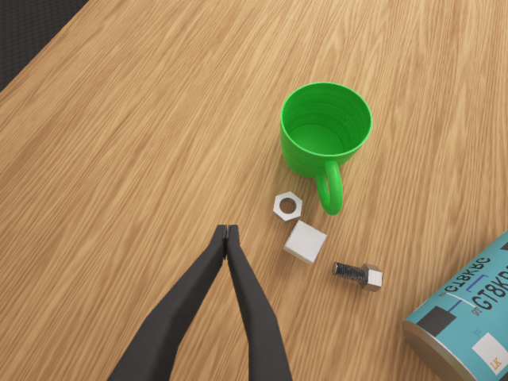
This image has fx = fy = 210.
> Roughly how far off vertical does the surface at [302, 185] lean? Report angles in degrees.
approximately 90°
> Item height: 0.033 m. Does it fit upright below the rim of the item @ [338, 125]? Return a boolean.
true
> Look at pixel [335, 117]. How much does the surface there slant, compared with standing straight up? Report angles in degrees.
approximately 8°
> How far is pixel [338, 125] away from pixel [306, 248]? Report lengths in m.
approximately 0.133 m
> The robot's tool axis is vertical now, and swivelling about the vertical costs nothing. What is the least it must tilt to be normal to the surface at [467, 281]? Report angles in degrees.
approximately 73°
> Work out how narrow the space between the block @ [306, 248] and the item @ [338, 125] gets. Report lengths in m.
approximately 0.016 m
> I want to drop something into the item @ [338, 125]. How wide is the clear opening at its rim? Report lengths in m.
approximately 0.072 m
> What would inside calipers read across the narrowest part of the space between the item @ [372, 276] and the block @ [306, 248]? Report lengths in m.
approximately 0.018 m
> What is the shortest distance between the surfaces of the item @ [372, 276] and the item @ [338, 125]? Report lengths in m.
approximately 0.041 m
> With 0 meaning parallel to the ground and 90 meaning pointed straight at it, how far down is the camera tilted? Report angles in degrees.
approximately 70°
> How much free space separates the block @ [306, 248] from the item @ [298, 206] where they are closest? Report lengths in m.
approximately 0.005 m
